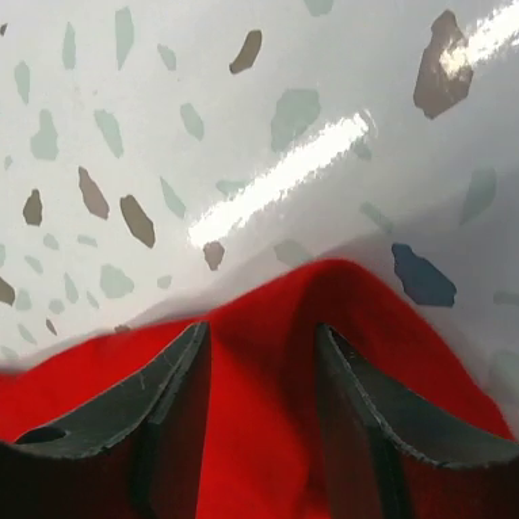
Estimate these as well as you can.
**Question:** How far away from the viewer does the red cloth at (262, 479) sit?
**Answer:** 7 in

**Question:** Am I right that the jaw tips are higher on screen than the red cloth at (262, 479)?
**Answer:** yes

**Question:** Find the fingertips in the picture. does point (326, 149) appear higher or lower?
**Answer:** higher

